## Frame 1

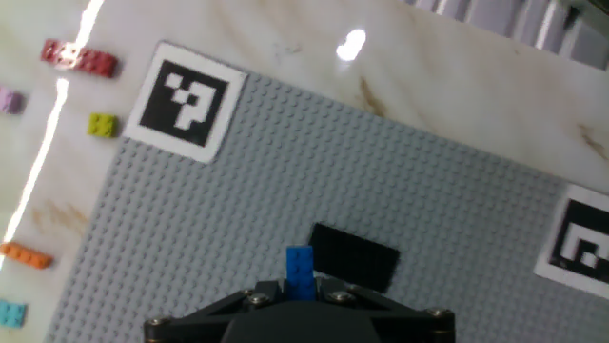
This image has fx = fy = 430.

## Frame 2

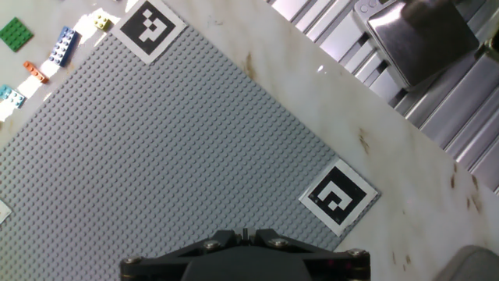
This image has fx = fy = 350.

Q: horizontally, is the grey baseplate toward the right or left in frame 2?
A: Left.
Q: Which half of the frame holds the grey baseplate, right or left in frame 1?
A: Left.
